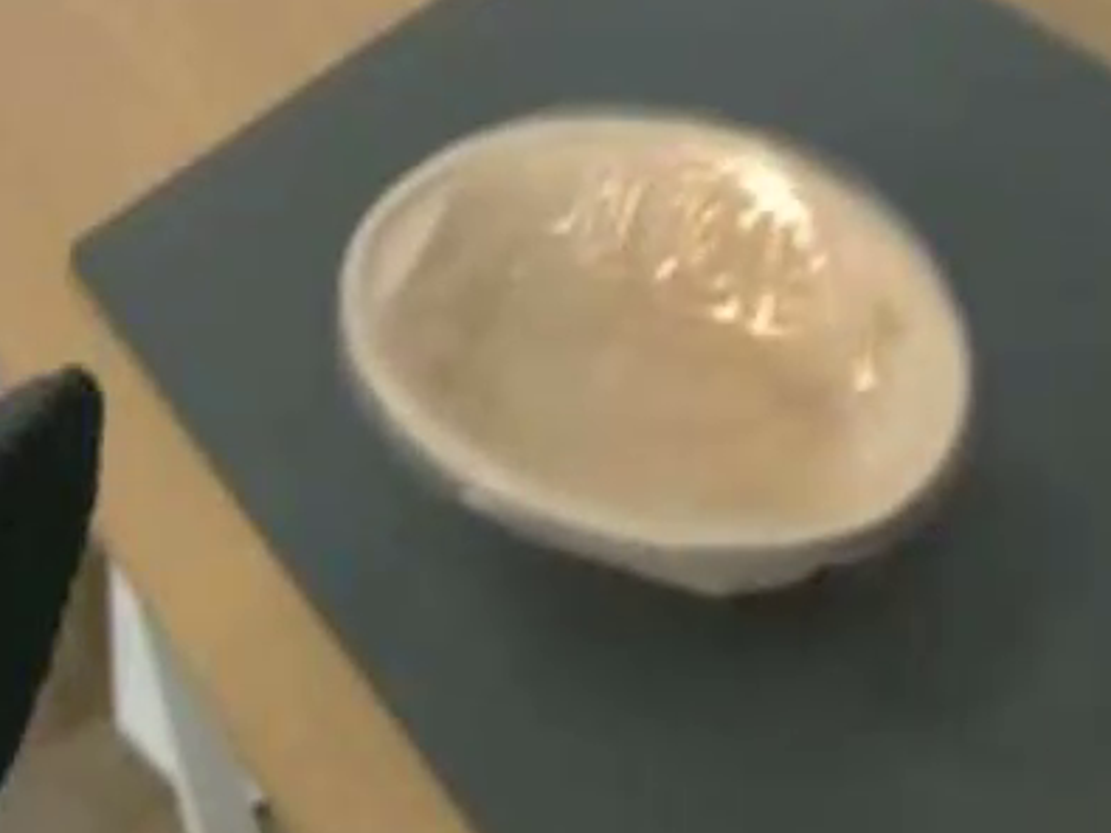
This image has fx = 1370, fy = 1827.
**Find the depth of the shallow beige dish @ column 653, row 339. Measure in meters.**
0.502 m.

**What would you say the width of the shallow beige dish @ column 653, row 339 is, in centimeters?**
21.6 cm.

